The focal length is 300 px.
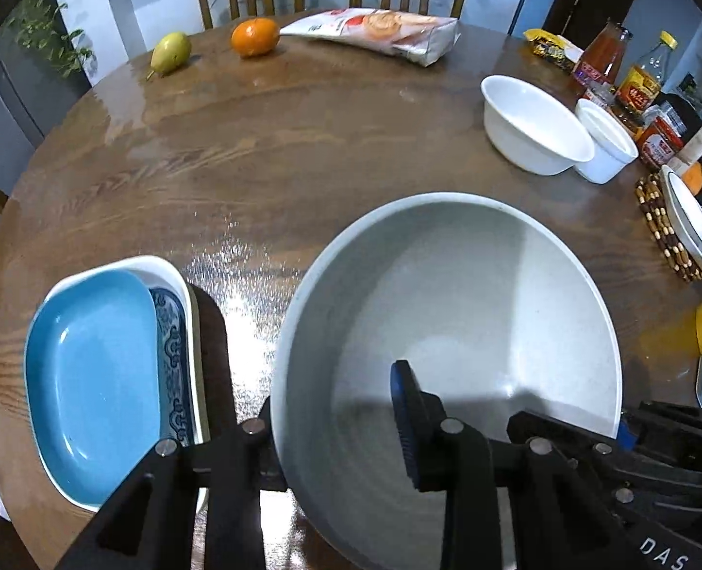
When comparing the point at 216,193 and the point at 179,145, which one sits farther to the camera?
the point at 179,145

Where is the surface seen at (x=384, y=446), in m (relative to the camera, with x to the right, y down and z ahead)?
(0.014, 0.070, 0.116)

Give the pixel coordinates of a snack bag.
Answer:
[378,29]

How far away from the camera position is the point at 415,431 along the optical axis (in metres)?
0.076

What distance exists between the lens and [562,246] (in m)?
0.107

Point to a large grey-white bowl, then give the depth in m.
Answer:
[471, 289], 0.132 m

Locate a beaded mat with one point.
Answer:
(659,222)

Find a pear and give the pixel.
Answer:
[170,54]

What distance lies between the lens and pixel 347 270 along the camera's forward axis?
0.099 meters

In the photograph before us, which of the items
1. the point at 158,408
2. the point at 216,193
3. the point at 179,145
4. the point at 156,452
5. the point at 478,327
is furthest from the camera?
the point at 179,145

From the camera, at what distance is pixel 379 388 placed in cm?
12.2

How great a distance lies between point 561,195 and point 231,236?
27.8cm

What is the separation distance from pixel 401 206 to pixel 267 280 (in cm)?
9.9

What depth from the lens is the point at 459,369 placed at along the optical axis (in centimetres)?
13.7

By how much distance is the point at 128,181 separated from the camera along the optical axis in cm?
20.0

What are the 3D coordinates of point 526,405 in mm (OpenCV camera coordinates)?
(89, 60, 123)

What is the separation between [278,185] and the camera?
197 mm

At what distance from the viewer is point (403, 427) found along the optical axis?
0.274ft

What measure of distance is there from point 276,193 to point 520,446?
0.196 m

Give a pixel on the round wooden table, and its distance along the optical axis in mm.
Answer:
[267, 153], 210 mm

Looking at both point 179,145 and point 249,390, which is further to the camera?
point 179,145

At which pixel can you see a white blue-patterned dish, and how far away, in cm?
[175, 347], 13.7 cm

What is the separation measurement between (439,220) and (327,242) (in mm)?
85
